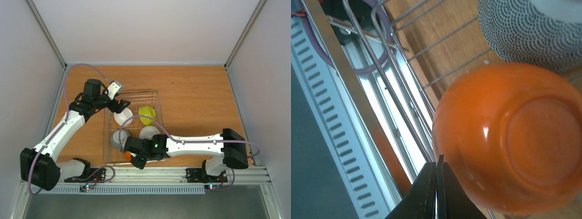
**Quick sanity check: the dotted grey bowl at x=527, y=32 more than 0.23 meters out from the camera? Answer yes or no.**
No.

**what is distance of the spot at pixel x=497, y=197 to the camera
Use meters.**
0.100 meters.

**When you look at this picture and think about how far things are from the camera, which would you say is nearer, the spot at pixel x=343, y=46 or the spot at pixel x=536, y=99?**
The spot at pixel x=536, y=99.

